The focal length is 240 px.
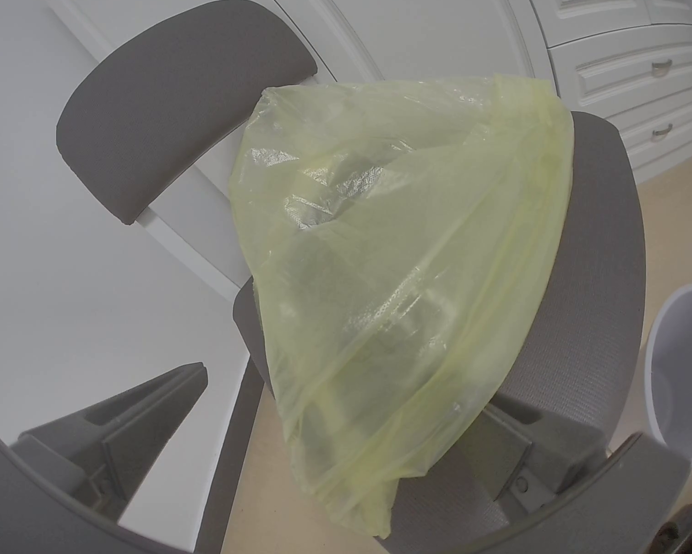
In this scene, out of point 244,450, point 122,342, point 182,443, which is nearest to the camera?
point 122,342

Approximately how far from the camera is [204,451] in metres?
0.514

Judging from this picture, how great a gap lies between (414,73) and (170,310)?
2.606 ft

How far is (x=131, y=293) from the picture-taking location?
0.456 metres

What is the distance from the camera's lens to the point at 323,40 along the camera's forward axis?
0.935 feet

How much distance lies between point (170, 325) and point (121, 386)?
208mm

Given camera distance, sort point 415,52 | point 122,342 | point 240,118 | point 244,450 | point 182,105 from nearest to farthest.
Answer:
point 182,105 < point 240,118 < point 415,52 < point 122,342 < point 244,450

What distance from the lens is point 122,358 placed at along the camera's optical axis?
1.322ft

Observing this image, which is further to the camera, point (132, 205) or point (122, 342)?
point (122, 342)

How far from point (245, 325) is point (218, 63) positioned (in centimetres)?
35.0

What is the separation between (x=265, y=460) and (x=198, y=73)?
89.1cm

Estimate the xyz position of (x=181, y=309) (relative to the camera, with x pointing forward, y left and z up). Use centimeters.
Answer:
(57.9, 46.3, -10.5)

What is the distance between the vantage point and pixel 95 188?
170 mm

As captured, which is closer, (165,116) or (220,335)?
(165,116)

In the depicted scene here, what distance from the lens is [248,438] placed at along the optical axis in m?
0.641

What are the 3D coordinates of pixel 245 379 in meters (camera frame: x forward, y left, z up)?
(0.718, 0.322, -0.347)

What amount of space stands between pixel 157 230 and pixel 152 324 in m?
0.405

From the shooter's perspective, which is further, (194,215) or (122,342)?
(194,215)

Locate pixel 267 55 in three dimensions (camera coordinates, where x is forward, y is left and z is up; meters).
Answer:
(0.244, 0.104, 0.321)

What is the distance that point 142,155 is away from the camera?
0.635 feet

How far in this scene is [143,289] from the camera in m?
0.489

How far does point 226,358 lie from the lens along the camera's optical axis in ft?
2.241

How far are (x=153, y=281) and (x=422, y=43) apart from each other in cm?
81.4
